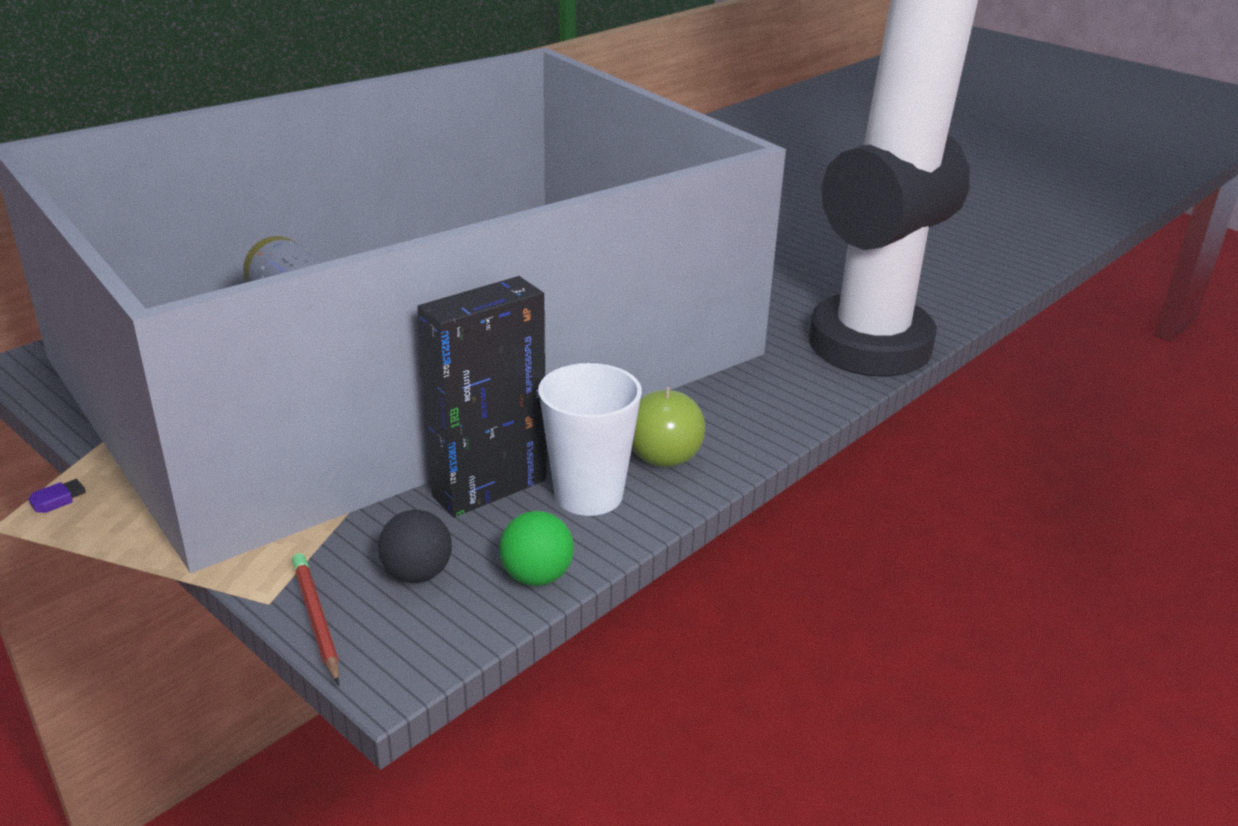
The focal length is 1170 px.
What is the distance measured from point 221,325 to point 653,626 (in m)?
1.468

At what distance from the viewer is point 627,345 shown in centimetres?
107.9

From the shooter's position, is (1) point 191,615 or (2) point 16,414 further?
(1) point 191,615

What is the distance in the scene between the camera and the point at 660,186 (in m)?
1.014

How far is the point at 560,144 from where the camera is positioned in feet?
4.500

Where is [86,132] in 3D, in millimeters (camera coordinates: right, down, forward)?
(-492, -259, 1079)

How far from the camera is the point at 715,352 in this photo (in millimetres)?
1159

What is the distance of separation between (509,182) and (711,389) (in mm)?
417

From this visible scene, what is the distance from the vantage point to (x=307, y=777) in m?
1.861

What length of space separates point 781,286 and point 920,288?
161 mm

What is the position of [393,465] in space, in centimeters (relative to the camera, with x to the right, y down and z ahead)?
(-18.8, 4.4, 97.3)

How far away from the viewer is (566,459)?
3.084ft

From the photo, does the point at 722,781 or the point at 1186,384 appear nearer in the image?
the point at 722,781

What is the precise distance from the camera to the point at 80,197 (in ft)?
3.616

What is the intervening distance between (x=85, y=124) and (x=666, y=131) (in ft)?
10.856

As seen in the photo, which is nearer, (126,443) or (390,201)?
(126,443)

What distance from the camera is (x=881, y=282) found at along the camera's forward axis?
1.145 meters
